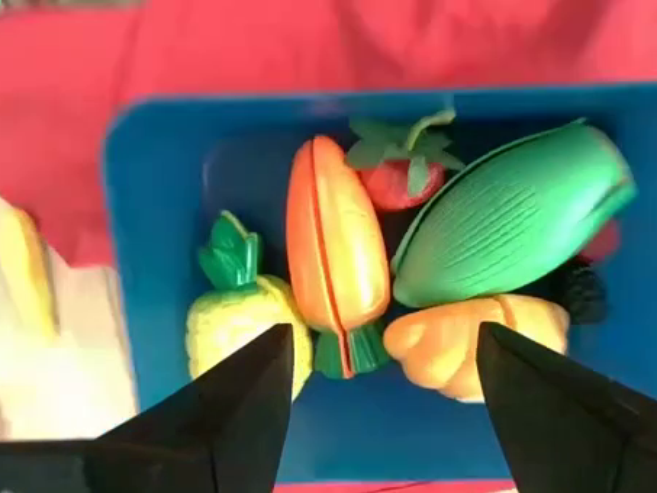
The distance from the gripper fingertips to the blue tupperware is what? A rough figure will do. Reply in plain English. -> About 12 cm.
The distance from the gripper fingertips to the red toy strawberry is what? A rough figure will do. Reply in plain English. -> About 8 cm.
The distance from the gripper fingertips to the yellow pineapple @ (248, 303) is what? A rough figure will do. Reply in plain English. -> About 8 cm.
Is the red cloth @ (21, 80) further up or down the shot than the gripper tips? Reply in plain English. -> The red cloth @ (21, 80) is further up in the shot.
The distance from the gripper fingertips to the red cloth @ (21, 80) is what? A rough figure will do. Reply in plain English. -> About 18 cm.
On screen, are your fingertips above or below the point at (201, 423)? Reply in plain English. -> In the photo, the fingertips are above the point at (201, 423).
